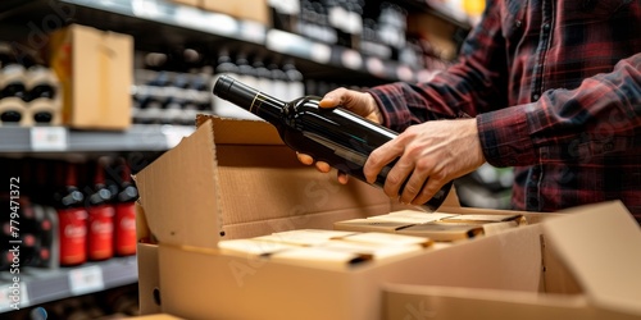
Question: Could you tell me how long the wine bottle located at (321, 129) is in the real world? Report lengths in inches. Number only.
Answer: 12.8

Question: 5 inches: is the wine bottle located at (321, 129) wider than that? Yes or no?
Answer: no

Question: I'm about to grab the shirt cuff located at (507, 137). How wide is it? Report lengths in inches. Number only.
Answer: 2.9

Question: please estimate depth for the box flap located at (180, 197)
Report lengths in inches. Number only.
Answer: 36.1

